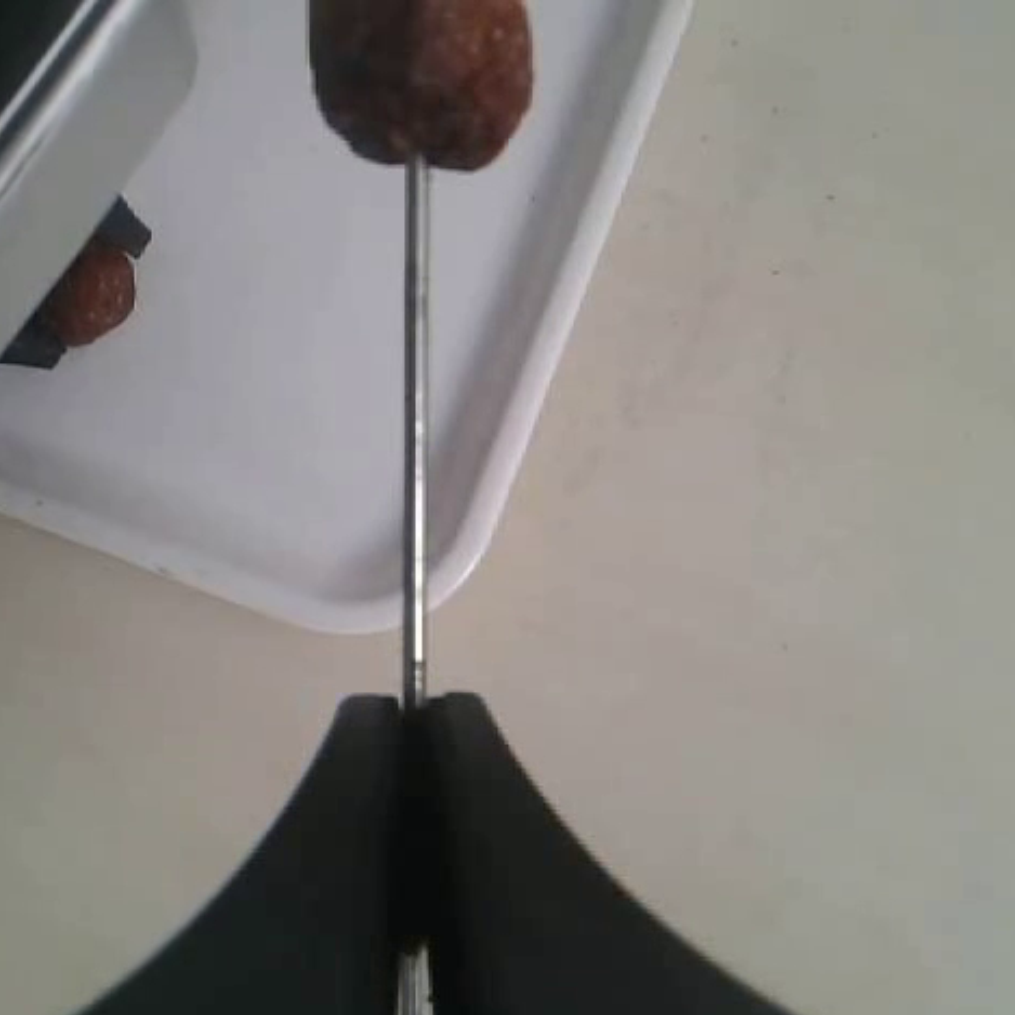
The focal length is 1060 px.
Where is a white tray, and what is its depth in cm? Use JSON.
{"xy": [219, 442], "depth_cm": 23.8}
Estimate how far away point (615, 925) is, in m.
0.074
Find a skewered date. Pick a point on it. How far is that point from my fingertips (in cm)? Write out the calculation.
Where the fingertips would meet: pixel (415, 777), depth ≈ 12.0 cm
Skewered date: pixel (416, 76), depth ≈ 9.9 cm
Forward = object depth - fingertip depth = 9.9 - 12.0 = -2.1 cm
Right of the fingertips ≈ 0.0 cm
Down from the fingertips ≈ -7.1 cm
Total distance = √(forward² + right² + down²) = √((-2.1)² + 0.0² + (-7.1)²) = 7.4 cm
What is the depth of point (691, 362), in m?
0.231
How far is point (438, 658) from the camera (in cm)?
22.3
